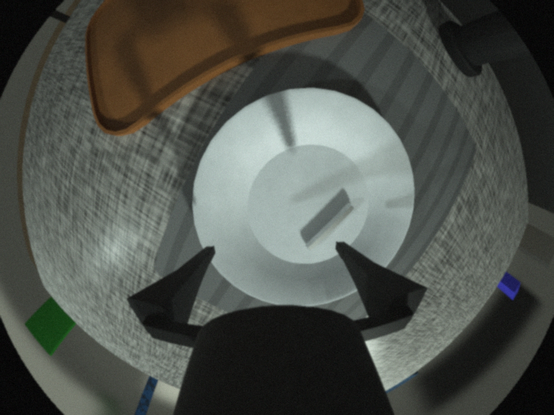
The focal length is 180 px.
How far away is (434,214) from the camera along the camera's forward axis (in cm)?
16.6

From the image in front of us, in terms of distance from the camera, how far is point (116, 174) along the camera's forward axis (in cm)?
14.2

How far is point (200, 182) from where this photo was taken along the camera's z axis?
0.420 feet

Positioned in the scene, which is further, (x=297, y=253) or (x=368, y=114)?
(x=297, y=253)

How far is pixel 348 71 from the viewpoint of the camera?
12.4 centimetres

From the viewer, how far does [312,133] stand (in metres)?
0.133

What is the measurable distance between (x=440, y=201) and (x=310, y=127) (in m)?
0.183

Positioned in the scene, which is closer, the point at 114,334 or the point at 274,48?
the point at 274,48

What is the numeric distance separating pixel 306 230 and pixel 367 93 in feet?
0.451

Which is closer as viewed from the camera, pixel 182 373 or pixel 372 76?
pixel 372 76

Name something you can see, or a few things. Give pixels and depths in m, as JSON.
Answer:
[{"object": "plate", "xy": [298, 191], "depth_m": 0.150}]

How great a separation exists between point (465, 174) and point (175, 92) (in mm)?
344

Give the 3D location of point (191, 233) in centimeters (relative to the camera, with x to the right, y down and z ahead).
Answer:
(-8.1, 2.5, 16.3)

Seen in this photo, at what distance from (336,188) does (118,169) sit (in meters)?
0.219

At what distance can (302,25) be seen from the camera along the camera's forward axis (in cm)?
10.7

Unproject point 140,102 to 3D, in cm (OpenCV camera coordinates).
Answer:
(-12.9, -9.9, 12.1)

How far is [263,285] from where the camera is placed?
16.2 cm

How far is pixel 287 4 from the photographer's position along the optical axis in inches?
3.84
